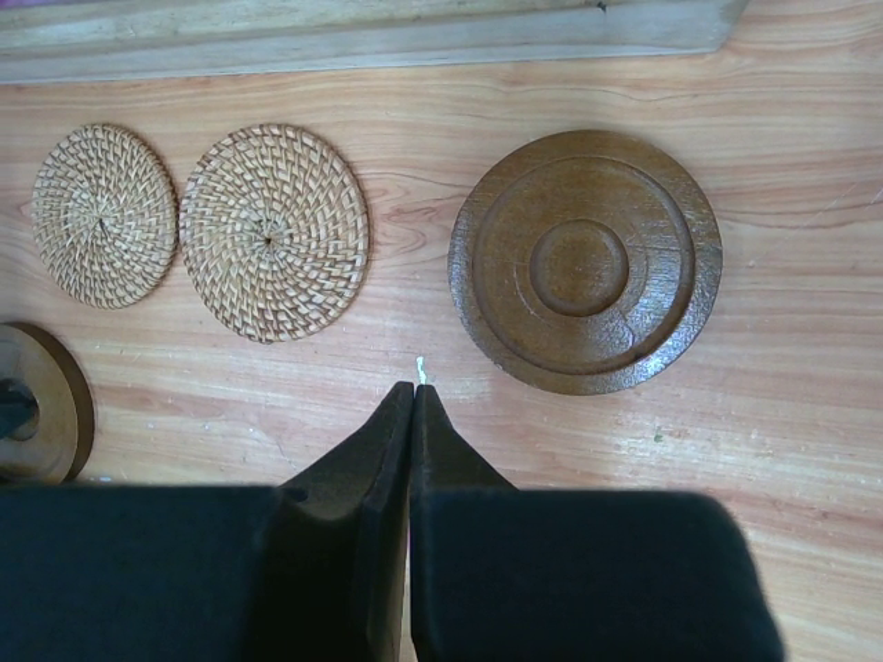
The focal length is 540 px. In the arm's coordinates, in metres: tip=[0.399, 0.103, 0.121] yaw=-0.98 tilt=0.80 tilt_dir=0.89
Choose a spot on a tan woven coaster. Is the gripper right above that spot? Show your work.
Tan woven coaster: pixel (273, 217)
Spot straight below the gripper: (482, 349)
Error right in the image: about -0.105 m
Error up in the image: about 0.061 m
Image right, in the arm's axes = (cos(yaw), sin(yaw)) = (cos(-0.98), sin(-0.98)) = (0.557, -0.830)
Image up, in the arm's axes = (-sin(yaw), cos(yaw)) = (0.830, 0.557)
Move = error right * image right + error up * image up = -0.105 * (0.557, -0.830) + 0.061 * (0.830, 0.557) = (-0.008, 0.121) m
Target = tip + move = (0.399, 0.103) + (-0.008, 0.121) = (0.391, 0.224) m
Distance to move = sqrt((-0.008)^2 + 0.121^2) = 0.121 m
Lined up (within 0.02 m)? 0.121 >= 0.02, so no
